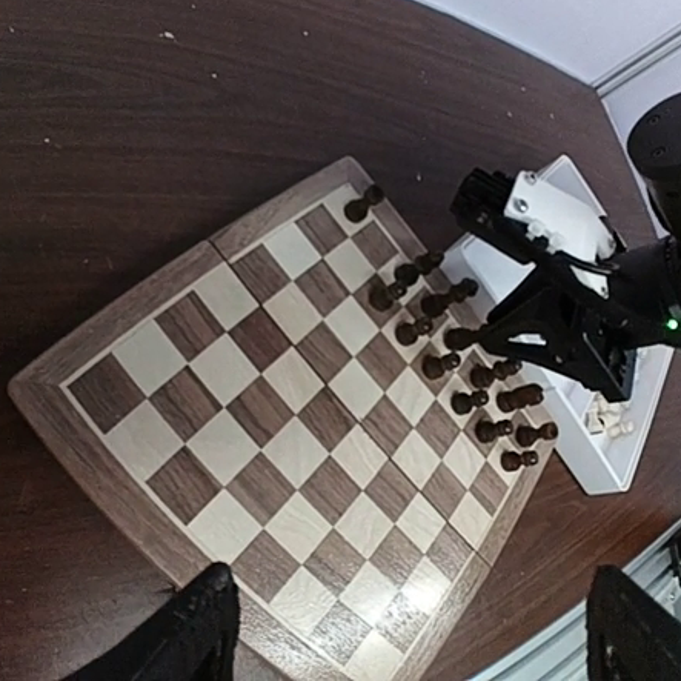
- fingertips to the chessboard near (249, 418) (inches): 7.8
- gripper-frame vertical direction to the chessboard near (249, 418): down
